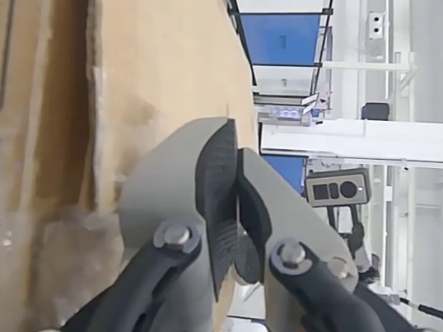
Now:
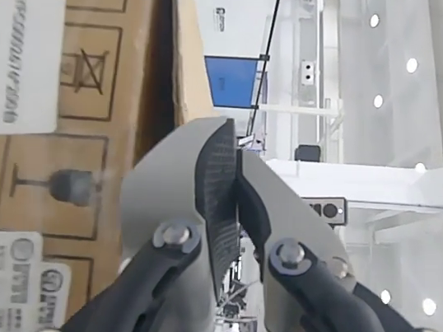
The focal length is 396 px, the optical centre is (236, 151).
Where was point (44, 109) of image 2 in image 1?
out of view
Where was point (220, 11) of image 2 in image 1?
out of view
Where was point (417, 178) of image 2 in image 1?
out of view
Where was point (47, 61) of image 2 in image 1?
out of view
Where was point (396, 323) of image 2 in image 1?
on the gripper
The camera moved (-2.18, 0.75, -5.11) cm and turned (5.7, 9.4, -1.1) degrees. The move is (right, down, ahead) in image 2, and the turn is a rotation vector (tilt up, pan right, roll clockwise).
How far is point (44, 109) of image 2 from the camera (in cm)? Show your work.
Match in image 1: out of view, so can't triangulate
Depth by eye ≈ 12.4 cm
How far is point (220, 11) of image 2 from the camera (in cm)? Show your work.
Match in image 1: out of view, so can't triangulate
Depth by eye ≈ 346.5 cm
